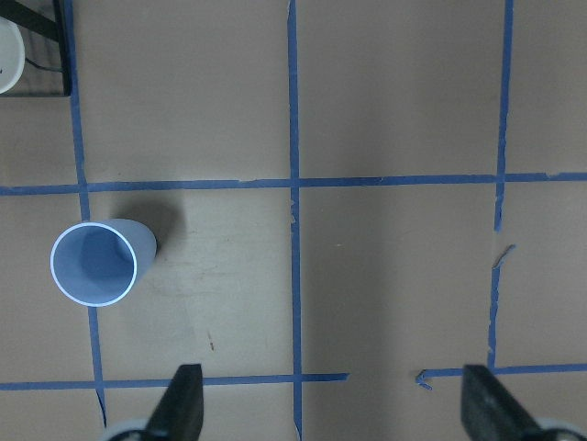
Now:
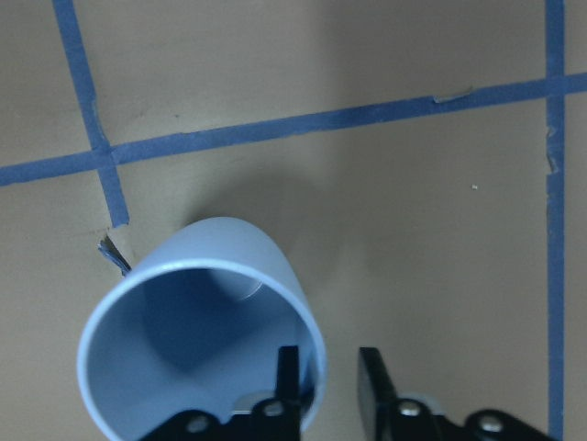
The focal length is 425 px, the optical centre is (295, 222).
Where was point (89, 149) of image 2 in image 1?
[76, 183]
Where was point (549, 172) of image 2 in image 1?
[292, 221]
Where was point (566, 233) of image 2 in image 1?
[300, 252]
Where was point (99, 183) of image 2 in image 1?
[78, 199]
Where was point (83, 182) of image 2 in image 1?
[71, 198]
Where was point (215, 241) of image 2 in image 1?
[118, 226]
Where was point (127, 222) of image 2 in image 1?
[88, 219]
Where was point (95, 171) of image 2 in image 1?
[78, 193]
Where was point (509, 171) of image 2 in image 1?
[272, 218]
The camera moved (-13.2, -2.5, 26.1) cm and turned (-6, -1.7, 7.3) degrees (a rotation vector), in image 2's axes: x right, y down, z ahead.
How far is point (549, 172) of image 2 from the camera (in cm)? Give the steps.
In image 1: (292, 221)
Lens distortion: small
Without the rotation = (292, 221) rotated by (6, 1.7, -7.3) degrees = (302, 176)
Shift in x = 302 − 549 = -247 px
Pixels from centre = 302 − 295 = 7 px
Depth = (focal length × move right − pixels from centre × move ahead) / shift = (425 × (-13.2) − 7 × 26.1) / (-247) = (-5610 − 182.7) / (-247) = -5792.7 / (-247) = 23.5 cm
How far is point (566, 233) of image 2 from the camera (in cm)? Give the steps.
In image 1: (300, 252)
Lens distortion: small
Without the rotation = (300, 252) rotated by (6, 1.7, -7.3) degrees = (314, 206)
Shift in x = 314 − 566 = -252 px
Pixels from centre = 314 − 295 = 19 px
Depth = (focal length × move right − pixels from centre × move ahead) / shift = (425 × (-13.2) − 19 × 26.1) / (-252) = (-5610 − 495.9) / (-252) = -6105.9 / (-252) = 24.2 cm
